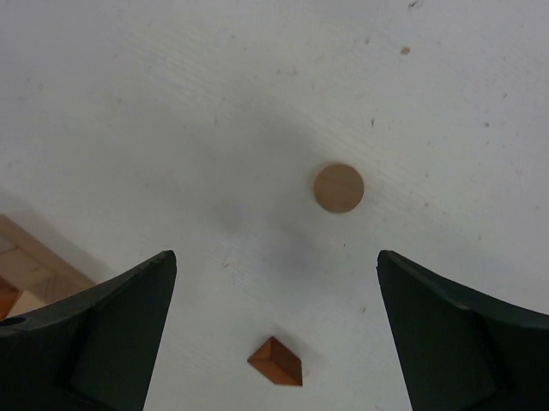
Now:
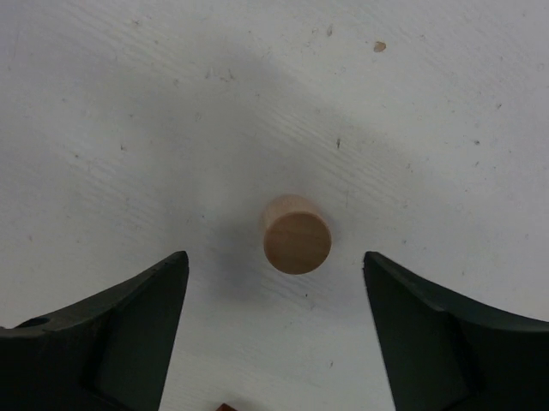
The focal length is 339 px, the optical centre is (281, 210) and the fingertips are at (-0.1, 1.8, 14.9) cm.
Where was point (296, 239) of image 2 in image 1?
[337, 184]
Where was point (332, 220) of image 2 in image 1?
[366, 182]
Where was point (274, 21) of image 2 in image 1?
[326, 34]
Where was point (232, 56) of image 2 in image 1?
[296, 58]
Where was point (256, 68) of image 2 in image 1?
[312, 66]
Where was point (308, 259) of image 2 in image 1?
[347, 200]
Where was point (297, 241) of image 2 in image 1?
[337, 186]
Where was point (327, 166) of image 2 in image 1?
[363, 140]
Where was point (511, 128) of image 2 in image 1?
[516, 113]
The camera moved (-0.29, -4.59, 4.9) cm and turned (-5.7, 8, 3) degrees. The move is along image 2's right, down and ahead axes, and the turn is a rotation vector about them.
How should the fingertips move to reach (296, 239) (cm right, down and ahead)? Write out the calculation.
In image 1: (337, 184)
Lens distortion: small
Without the rotation = (337, 184) rotated by (5.7, -8, -3) degrees = (287, 149)
Disparity in y = 149 - 239 = -90 px
Pixels from centre = 149 - 210 = -61 px
Depth = (focal length × move down - pixels from centre × move ahead) / disparity = (339 × (-4.59) - (-61) × 4.9) / (-90) = (-1556.01 - (-298.9)) / (-90) = -1257.11 / (-90) = 14.0 cm
Right of the camera = (x - centre x) × depth / focal length = (296 - 281) × 14.0 / 339 = 0.6 cm
Down from the camera = (y - centre y) × depth / focal length = (239 - 210) × 14.0 / 339 = 1.2 cm
Offset = (right, down, depth) - fingertips = (0.6, 1.2, 14.0) - (-0.1, 1.8, 14.9) = (0.7, -0.6, -0.9) cm
Between the fingers? maybe
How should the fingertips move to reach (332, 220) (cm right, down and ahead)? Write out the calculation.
In image 1: (366, 182)
Lens distortion: small
Without the rotation = (366, 182) rotated by (5.7, -8, -3) degrees = (315, 146)
Disparity in y = 146 - 220 = -74 px
Pixels from centre = 146 - 210 = -64 px
Depth = (focal length × move down - pixels from centre × move ahead) / disparity = (339 × (-4.59) - (-64) × 4.9) / (-74) = (-1556.01 - (-313.6)) / (-74) = -1242.41 / (-74) = 16.8 cm
Right of the camera = (x - centre x) × depth / focal length = (332 - 281) × 16.8 / 339 = 2.5 cm
Down from the camera = (y - centre y) × depth / focal length = (220 - 210) × 16.8 / 339 = 0.5 cm
Offset = (right, down, depth) - fingertips = (2.5, 0.5, 16.8) - (-0.1, 1.8, 14.9) = (2.6, -1.3, 1.9) cm
Between the fingers? no
